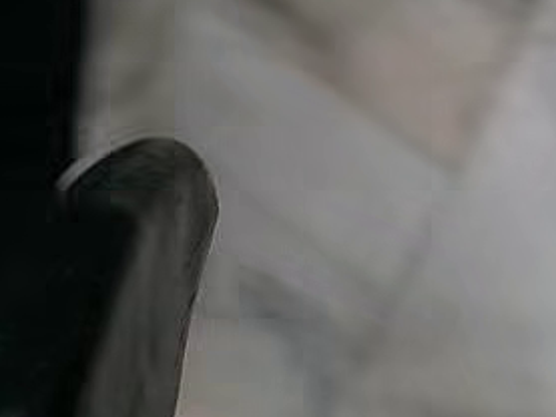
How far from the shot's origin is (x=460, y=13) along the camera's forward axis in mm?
701

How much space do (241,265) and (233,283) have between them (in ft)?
0.055

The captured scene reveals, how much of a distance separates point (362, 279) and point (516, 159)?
16.0cm

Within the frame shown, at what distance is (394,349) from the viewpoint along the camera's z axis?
0.658 metres

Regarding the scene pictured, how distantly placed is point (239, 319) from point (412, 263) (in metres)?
0.154

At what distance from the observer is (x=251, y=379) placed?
0.688 metres

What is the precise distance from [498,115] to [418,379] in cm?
22.4

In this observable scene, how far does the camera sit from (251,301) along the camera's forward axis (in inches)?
27.63

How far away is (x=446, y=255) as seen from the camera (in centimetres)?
65.8

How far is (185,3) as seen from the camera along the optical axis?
2.593 feet

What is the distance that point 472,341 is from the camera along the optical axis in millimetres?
642

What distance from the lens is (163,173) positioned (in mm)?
85

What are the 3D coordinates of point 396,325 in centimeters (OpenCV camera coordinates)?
(9.6, 9.4, 66.1)

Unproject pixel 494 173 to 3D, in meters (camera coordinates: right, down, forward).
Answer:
(0.177, -0.029, 0.658)

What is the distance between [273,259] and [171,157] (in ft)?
2.011

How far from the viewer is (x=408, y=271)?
666 mm

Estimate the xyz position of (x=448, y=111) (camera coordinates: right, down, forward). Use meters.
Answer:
(0.145, -0.083, 0.682)
